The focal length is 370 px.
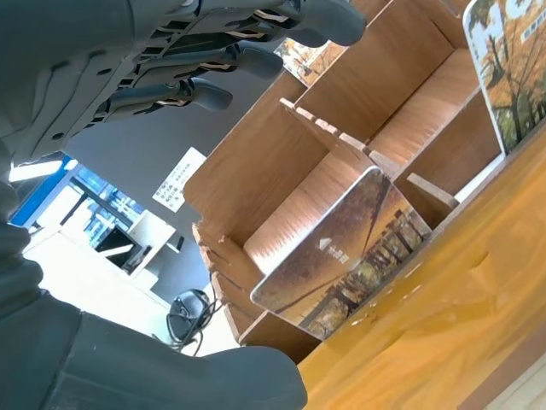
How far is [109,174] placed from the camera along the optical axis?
0.343 metres

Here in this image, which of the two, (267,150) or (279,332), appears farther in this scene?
(267,150)

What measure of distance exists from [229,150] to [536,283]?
18.5cm

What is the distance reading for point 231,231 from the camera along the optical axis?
0.263 meters

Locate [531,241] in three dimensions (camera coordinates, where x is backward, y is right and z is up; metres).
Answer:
(-0.121, 0.087, -0.012)

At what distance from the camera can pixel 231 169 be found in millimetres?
254

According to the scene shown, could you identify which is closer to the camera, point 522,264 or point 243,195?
point 522,264

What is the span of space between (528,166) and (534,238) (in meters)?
0.025

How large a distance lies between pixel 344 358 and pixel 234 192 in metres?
0.153

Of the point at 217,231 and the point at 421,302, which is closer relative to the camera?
the point at 421,302

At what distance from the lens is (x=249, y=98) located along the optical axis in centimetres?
36.2

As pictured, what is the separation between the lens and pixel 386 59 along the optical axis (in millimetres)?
223

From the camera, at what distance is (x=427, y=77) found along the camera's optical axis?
230mm

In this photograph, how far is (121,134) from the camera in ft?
1.099

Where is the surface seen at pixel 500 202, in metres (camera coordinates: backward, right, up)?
(-0.117, 0.073, 0.001)

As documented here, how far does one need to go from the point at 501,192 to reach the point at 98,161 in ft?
1.058

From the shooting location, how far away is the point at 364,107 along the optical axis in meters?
0.229

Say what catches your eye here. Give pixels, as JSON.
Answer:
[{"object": "autumn-tree card", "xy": [339, 266]}]
